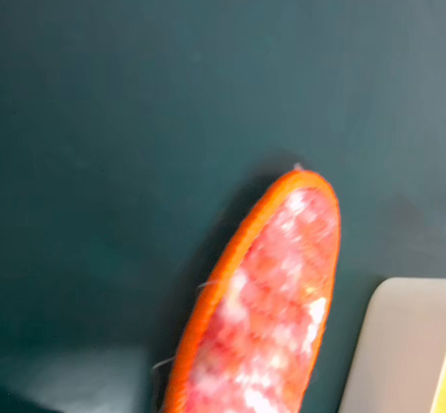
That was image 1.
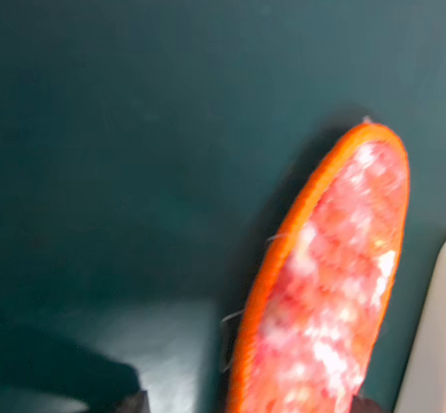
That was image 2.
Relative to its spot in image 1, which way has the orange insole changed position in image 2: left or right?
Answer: right
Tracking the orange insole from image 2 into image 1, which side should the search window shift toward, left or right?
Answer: left
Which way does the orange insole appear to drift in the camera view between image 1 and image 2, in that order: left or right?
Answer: right
